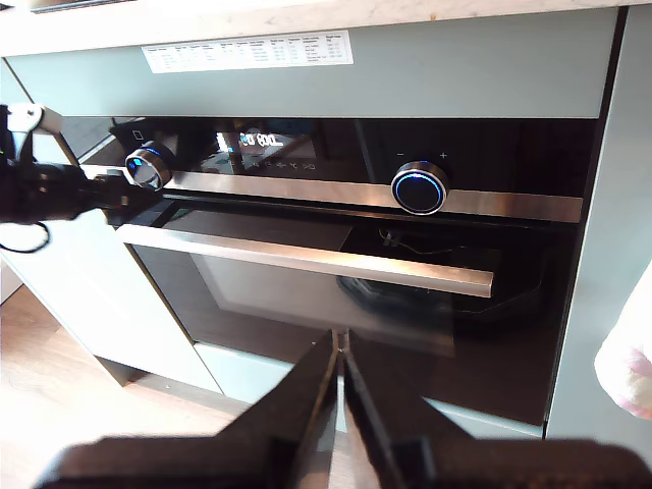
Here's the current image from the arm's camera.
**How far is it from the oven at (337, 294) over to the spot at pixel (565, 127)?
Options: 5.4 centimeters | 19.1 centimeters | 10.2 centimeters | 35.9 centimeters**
35.9 centimeters

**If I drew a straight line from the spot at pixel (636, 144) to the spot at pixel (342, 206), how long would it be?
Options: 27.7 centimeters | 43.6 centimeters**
27.7 centimeters

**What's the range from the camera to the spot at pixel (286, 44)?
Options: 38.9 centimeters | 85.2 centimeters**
38.9 centimeters

